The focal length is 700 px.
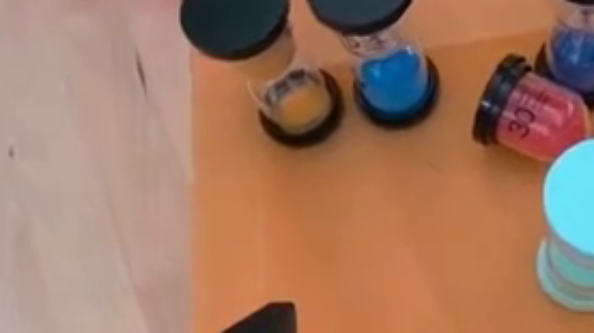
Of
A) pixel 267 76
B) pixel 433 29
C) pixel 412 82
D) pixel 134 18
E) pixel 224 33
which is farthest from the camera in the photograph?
pixel 134 18

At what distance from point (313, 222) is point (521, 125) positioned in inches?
4.63

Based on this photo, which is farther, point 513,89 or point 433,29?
point 433,29

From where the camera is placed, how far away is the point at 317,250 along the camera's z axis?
35.6 cm

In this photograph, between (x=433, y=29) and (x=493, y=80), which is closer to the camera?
(x=493, y=80)

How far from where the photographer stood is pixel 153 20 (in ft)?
1.46

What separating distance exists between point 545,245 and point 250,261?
0.15 meters

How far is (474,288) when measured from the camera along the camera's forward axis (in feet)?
1.06

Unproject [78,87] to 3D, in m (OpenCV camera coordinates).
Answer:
(-0.126, -0.046, 0.441)

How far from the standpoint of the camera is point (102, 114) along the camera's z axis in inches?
16.86

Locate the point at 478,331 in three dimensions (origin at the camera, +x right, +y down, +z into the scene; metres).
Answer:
(0.086, 0.078, 0.317)

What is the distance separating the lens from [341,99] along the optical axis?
0.38 meters

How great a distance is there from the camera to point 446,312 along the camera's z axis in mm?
324

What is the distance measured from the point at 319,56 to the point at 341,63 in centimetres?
1.4

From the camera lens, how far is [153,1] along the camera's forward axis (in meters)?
0.45

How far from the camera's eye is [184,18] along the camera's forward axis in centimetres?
30.7

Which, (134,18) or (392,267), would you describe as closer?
(392,267)

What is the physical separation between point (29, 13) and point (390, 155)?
258mm

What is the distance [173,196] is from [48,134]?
0.307 feet

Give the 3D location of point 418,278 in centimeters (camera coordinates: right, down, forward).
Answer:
(6.0, 5.5, 33.5)

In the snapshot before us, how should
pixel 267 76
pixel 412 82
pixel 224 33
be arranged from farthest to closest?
pixel 412 82
pixel 267 76
pixel 224 33

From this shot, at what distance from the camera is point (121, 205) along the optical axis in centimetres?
40.1

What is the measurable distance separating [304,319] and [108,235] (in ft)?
0.40
